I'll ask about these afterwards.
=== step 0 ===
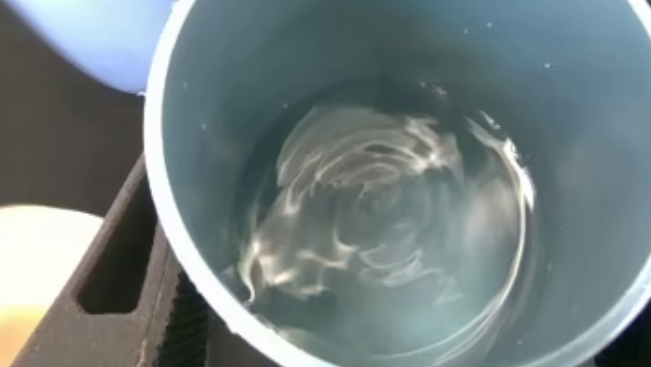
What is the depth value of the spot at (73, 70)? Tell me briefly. Around 0.306 m.
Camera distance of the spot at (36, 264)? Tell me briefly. I'd say 0.170 m.
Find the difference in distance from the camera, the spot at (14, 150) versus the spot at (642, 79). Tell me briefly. The spot at (14, 150) is 0.208 m farther back.
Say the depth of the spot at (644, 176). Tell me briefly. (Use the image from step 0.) Depth: 0.087 m.
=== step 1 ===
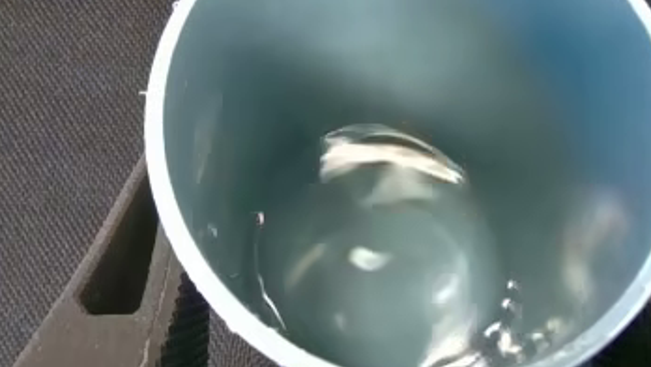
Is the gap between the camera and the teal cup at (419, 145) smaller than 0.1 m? no
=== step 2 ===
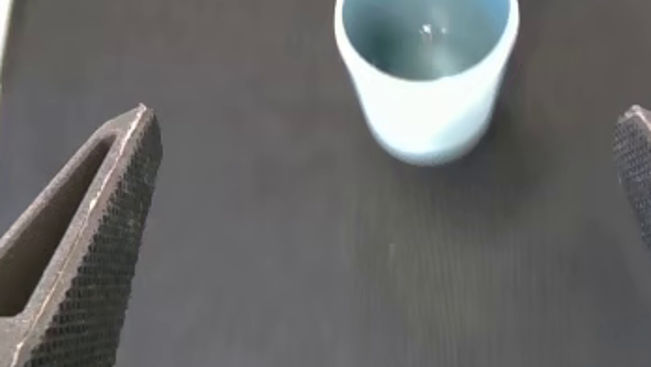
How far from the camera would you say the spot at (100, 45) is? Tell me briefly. Looks like 0.381 m.
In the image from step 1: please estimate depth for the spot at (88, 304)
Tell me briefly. The spot at (88, 304) sits about 0.088 m away.
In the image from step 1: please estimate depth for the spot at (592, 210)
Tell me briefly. It's 0.103 m away.
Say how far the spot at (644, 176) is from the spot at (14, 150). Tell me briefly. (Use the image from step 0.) I get 0.288 m.
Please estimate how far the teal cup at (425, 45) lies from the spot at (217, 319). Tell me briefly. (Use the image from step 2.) About 0.179 m, straight-line.
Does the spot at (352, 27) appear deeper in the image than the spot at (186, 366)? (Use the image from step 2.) no
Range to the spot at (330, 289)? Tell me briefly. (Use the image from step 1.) 0.152 m or so.
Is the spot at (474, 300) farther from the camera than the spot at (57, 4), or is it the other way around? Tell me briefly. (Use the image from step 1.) The more distant is the spot at (57, 4).
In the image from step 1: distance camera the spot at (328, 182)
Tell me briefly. Depth: 0.156 m.
